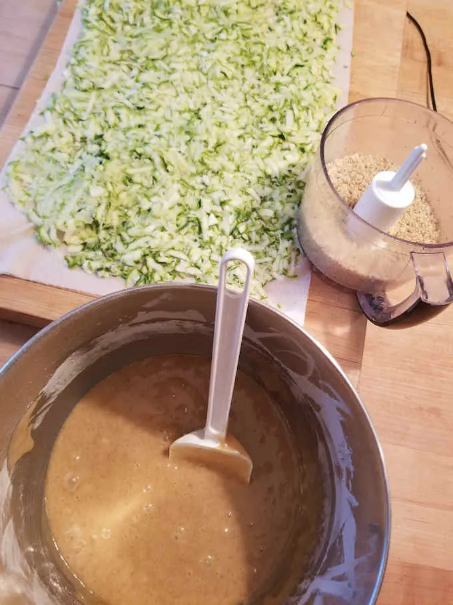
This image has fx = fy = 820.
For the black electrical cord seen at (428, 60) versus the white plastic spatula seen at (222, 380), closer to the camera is the white plastic spatula.
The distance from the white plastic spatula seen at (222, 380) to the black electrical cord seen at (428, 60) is 0.502 m.
